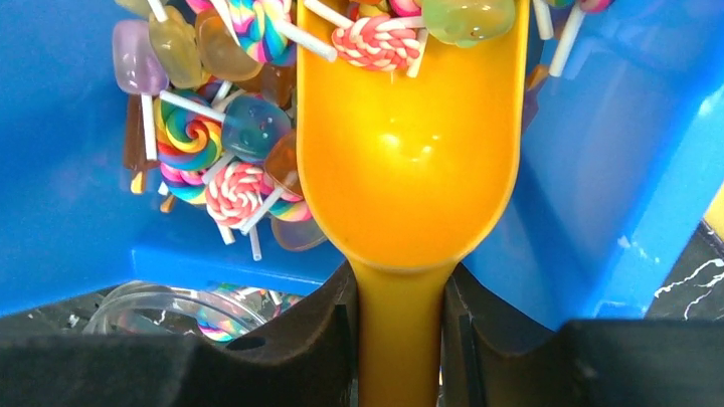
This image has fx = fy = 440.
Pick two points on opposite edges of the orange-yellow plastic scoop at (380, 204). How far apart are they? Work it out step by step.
Actual size ≈ 4.9 cm
Endpoints: (307, 199), (501, 213)
Size in pixels = sqrt((501 - 307)^2 + (213 - 199)^2) = 195 px
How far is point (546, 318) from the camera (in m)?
0.100
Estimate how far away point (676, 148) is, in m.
0.068
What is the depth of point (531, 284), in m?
0.111
